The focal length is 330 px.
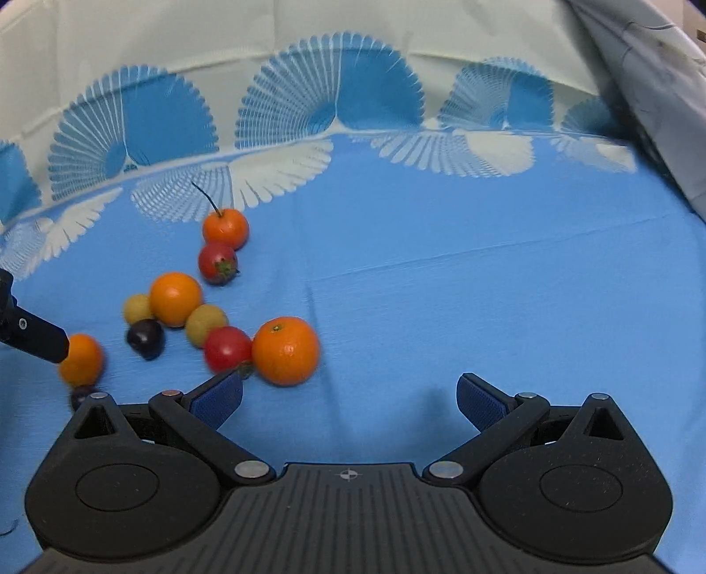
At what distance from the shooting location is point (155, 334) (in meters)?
0.186

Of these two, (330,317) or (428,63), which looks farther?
(428,63)

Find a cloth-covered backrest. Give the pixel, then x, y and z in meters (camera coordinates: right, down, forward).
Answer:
(309, 57), at (-0.053, -0.308, 0.343)

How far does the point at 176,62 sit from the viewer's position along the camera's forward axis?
0.297 metres

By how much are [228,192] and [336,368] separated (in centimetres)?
23.6

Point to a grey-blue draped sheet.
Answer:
[649,81]

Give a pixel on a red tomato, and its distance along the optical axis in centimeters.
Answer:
[227,349], 17.3 centimeters

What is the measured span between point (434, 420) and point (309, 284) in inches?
4.84

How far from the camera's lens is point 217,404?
107 mm

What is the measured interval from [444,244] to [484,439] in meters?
0.204

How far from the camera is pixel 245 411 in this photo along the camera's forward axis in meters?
0.164

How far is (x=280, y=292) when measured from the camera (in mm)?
222

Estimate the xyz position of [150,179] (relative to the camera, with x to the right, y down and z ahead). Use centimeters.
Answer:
(-26.0, -15.2, 35.5)

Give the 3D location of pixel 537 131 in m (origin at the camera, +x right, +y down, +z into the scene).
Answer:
(0.328, -0.289, 0.460)

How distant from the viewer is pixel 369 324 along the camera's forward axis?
0.663ft

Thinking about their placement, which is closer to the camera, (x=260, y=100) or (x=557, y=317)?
(x=557, y=317)

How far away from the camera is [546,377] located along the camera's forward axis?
0.550 feet

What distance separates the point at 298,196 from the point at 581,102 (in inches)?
23.24

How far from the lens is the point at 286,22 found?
30.9cm

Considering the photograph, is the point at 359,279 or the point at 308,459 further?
the point at 359,279
